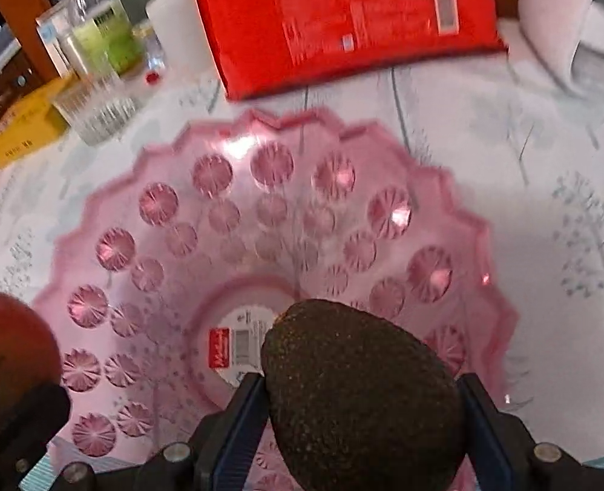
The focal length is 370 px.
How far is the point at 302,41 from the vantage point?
0.292 meters

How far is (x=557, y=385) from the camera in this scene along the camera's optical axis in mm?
172

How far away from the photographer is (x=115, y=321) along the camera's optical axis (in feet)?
0.734

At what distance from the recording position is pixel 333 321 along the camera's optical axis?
0.107m

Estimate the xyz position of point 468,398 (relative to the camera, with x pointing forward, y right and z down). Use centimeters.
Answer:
(8.4, 4.3, 4.0)

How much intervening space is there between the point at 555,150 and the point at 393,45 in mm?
173

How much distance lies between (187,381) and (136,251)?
9.4 cm

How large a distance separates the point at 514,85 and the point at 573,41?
0.082 metres

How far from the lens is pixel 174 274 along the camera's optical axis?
0.249 m

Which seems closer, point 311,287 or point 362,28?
point 311,287

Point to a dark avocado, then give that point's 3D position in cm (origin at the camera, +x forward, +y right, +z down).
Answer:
(363, 408), at (8.0, 1.4, 3.8)

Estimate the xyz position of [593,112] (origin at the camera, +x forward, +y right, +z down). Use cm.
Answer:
(27.0, 28.4, -14.7)

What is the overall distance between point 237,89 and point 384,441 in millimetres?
328

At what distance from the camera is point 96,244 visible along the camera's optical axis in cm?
22.9

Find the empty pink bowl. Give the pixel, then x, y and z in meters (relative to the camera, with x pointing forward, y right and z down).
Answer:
(142,205), at (0.242, -0.112, -0.029)

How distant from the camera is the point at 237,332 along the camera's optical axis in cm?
23.0

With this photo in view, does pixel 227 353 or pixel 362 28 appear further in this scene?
pixel 362 28

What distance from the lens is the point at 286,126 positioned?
227 millimetres

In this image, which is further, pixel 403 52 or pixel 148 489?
pixel 403 52
